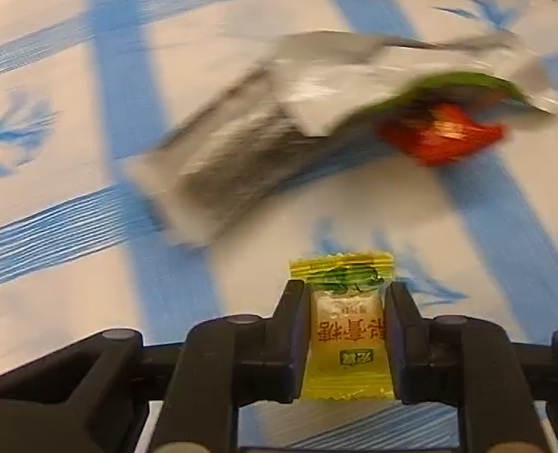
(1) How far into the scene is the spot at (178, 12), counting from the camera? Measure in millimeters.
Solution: 263
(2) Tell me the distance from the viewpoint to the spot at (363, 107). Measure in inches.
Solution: 7.6
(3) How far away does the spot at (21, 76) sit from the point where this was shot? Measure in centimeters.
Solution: 25.3
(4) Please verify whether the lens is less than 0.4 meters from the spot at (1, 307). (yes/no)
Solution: yes
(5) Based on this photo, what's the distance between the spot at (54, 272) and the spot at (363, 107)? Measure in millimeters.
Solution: 129
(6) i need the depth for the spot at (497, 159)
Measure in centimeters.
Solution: 21.1
